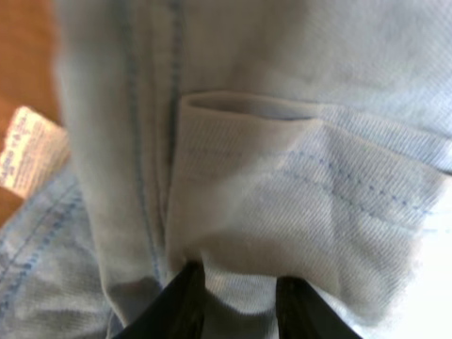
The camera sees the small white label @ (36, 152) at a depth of 3 in.
